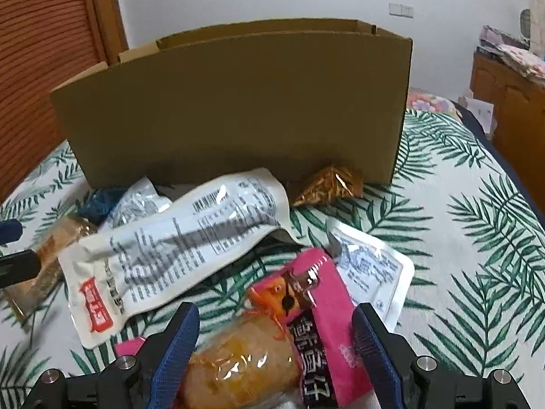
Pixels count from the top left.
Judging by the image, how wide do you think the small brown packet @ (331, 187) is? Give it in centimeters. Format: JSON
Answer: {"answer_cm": 2.6}
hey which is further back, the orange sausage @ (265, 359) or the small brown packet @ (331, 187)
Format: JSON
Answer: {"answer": "small brown packet"}
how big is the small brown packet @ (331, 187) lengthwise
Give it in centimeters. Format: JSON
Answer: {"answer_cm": 4.7}
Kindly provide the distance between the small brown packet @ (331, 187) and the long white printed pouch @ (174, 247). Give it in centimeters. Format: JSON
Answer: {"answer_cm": 11.4}
